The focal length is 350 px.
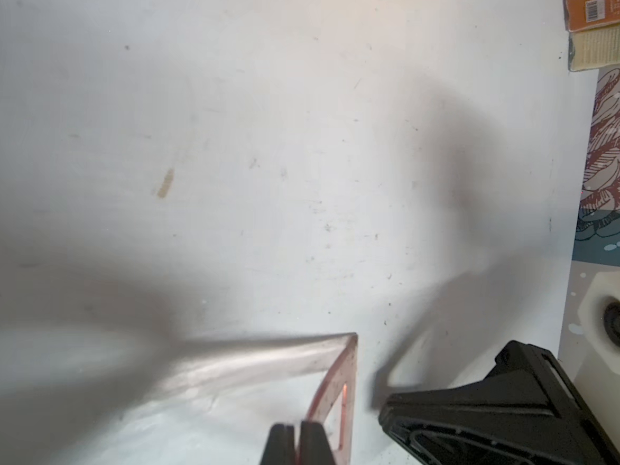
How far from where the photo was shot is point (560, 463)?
15.4 centimetres

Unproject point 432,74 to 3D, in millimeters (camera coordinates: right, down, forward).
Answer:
(64, -78, 192)

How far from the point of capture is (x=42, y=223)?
76 mm

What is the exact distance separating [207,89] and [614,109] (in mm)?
771

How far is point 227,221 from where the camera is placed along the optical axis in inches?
4.33

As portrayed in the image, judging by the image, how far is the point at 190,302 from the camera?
0.345 ft

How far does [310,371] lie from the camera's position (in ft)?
0.487

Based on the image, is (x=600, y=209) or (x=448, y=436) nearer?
(x=448, y=436)

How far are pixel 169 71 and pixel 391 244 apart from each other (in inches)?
4.97

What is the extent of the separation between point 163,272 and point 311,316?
65 mm

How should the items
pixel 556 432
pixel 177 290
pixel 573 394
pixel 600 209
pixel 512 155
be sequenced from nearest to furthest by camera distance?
pixel 177 290 → pixel 556 432 → pixel 573 394 → pixel 512 155 → pixel 600 209

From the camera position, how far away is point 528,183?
36.0 centimetres

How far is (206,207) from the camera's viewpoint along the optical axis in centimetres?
10.4

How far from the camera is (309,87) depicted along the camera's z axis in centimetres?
12.8

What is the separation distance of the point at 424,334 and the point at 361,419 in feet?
0.218

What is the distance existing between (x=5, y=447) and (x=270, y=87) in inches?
4.42

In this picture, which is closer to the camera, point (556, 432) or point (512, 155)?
point (556, 432)

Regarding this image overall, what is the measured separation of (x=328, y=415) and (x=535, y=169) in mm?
333

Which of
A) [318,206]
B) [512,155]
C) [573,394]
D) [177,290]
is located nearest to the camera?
[177,290]

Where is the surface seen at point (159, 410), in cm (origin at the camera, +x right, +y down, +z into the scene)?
(-4.5, 4.9, 10.3)

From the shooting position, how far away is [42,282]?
7.8 cm

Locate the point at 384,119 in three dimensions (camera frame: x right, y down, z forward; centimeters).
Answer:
(3.3, -4.8, 16.3)

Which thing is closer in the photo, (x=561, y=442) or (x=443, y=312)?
(x=561, y=442)
